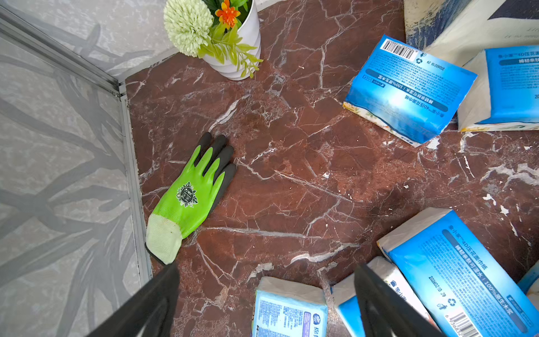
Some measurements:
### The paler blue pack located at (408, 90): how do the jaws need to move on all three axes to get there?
You'd move 19 cm right, 6 cm up and 21 cm forward.

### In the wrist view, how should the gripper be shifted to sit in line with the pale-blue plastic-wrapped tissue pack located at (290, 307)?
Shift 3 cm right and 18 cm down.

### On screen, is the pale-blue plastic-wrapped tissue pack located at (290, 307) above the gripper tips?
No.

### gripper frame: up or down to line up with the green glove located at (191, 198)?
To aim directly at the green glove located at (191, 198), the end effector must shift, in its own frame, down.

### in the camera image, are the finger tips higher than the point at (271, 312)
Yes.

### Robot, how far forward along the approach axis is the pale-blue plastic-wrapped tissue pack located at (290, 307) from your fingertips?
About 9 cm, forward only.

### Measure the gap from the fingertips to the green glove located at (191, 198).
Around 30 cm, I'd say.

